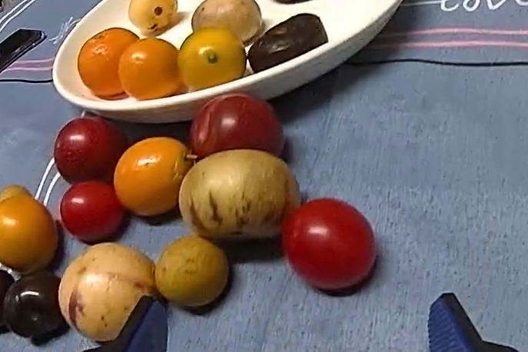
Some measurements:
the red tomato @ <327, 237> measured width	3.3 centimeters
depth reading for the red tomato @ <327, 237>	15.3 centimeters
